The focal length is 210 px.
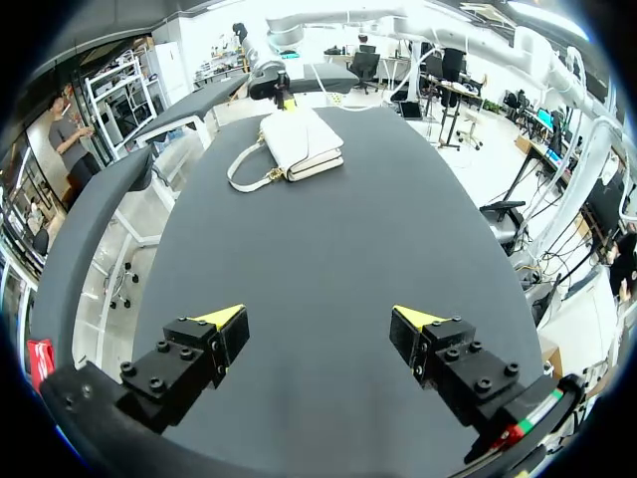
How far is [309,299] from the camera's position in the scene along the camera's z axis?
27.8 cm

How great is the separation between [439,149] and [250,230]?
7.693 ft

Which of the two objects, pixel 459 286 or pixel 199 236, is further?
pixel 199 236

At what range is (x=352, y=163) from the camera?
46.1cm

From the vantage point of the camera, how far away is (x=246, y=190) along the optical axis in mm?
421

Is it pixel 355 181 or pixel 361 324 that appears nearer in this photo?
pixel 361 324

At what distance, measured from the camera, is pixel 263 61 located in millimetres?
437

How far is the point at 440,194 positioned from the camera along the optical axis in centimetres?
39.1

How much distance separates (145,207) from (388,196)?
233.7 centimetres

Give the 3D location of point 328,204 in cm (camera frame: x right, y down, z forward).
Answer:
(1.9, -5.8, 38.4)

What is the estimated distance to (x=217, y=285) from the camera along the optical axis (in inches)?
11.63

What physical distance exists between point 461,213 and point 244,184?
1.538 ft

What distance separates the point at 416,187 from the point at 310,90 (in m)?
1.237

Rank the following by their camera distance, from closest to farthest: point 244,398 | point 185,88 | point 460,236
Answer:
1. point 244,398
2. point 460,236
3. point 185,88

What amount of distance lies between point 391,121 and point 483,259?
55.0cm

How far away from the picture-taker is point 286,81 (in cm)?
44.0

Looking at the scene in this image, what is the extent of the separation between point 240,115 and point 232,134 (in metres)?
2.982

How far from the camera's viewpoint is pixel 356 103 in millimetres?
2978

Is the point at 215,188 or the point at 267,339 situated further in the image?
the point at 215,188

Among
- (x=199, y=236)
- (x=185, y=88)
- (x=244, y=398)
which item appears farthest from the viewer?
(x=185, y=88)

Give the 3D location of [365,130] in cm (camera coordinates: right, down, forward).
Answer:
(14.4, -32.0, 57.3)

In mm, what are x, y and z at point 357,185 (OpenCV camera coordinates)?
(80, -102, 414)

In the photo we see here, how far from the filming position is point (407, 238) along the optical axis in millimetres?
329
